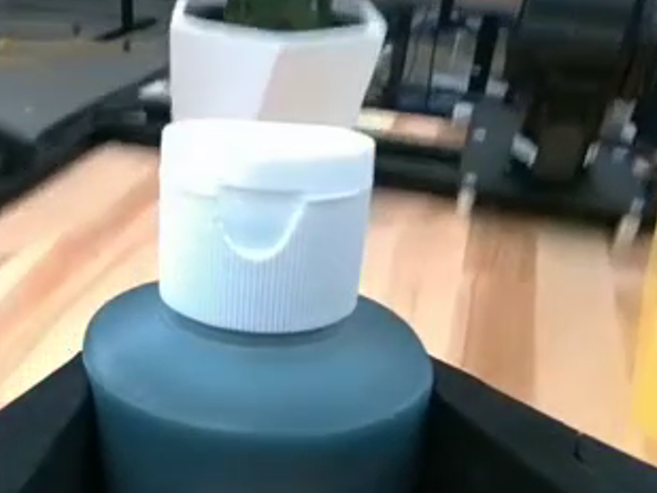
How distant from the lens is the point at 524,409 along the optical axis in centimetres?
8.9

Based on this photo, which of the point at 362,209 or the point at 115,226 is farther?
the point at 115,226

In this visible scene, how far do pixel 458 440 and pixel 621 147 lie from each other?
55.0 centimetres

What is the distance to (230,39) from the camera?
0.397m

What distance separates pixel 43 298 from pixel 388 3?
1588mm

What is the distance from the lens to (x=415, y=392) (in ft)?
0.291

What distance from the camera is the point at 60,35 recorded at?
4.614 m

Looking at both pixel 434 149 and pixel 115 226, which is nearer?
pixel 115 226

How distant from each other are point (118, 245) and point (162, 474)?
38.1cm

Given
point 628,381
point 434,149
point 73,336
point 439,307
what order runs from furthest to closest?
point 434,149
point 439,307
point 628,381
point 73,336

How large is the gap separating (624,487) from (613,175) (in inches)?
20.26

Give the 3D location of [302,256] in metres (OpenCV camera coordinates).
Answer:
(-0.003, 0.001, 0.082)

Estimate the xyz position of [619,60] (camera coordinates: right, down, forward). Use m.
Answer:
(0.177, -0.115, 0.473)

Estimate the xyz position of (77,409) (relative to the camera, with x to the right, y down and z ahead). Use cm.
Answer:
(-3.0, 2.0, 7.8)

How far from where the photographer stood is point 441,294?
429 mm

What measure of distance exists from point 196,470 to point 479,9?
5.770ft

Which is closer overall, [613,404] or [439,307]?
[613,404]

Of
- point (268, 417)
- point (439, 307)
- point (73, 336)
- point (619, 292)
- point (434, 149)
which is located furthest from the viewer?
point (434, 149)

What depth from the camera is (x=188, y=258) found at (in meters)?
0.083

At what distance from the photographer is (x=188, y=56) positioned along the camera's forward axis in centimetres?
42.1

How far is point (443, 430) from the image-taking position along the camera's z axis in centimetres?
8.9

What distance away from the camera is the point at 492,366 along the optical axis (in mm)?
372

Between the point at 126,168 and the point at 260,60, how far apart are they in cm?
20.4
